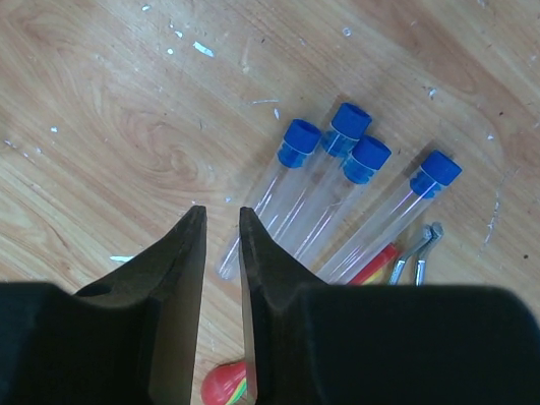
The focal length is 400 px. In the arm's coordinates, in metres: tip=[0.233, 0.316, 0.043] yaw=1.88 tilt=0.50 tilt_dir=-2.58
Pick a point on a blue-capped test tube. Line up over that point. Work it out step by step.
Blue-capped test tube: at (437, 172)
Where the gripper would land: (233, 185)
Gap right in the image ≈ 0.081 m
Gap up in the image ≈ 0.016 m
Image right, in the arm's axes = (cos(yaw), sin(yaw)) = (cos(1.88), sin(1.88)) = (-0.304, 0.953)
Image up, in the arm's axes = (-sin(yaw), cos(yaw)) = (-0.953, -0.304)
Move = gap right × image right + gap up × image up = 0.081 × (-0.304, 0.953) + 0.016 × (-0.953, -0.304) = (-0.040, 0.072) m
New position = tip + move = (0.233, 0.316) + (-0.040, 0.072) = (0.193, 0.388) m
Length of the move = √((-0.040)² + 0.072²) = 0.082 m
Lined up before moving (within 0.02 m)? 0.082 ≥ 0.02, so no
